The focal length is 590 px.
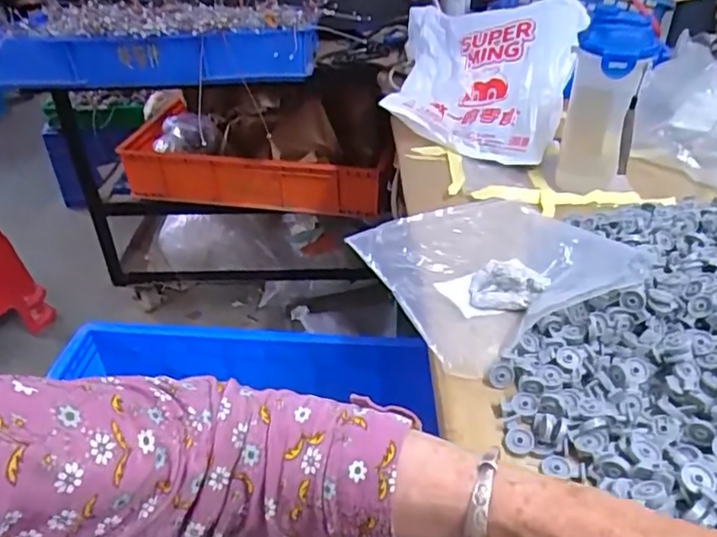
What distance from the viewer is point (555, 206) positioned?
687 millimetres

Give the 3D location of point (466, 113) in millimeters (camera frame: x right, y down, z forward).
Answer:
(149, -213, 811)

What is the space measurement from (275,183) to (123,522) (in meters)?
1.053

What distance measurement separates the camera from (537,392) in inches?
17.52

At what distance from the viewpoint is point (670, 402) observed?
1.442 feet

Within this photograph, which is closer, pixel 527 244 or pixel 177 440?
pixel 177 440

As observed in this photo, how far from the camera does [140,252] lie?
1.641 m

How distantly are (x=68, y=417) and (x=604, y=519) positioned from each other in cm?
24.2

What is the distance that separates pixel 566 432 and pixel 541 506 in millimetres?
161

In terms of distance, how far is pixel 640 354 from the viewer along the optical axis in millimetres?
462

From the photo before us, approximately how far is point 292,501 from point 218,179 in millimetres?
1104

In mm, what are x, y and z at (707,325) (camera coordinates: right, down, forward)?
(276, 45, 467)

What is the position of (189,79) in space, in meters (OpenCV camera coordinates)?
(-0.274, -0.307, 0.958)

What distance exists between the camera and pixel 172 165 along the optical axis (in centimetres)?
134.2

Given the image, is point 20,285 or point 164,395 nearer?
point 164,395

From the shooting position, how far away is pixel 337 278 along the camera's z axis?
4.978 ft

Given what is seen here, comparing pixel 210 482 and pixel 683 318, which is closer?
pixel 210 482

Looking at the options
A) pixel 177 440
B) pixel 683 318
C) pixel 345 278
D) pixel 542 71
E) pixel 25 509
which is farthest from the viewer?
pixel 345 278

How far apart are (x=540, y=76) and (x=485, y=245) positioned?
282 millimetres

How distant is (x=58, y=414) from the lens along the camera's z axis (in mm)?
262

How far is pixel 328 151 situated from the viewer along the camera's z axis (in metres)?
1.316

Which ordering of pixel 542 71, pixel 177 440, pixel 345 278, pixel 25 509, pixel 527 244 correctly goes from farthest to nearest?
pixel 345 278 > pixel 542 71 > pixel 527 244 > pixel 177 440 > pixel 25 509

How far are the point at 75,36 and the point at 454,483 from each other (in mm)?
943
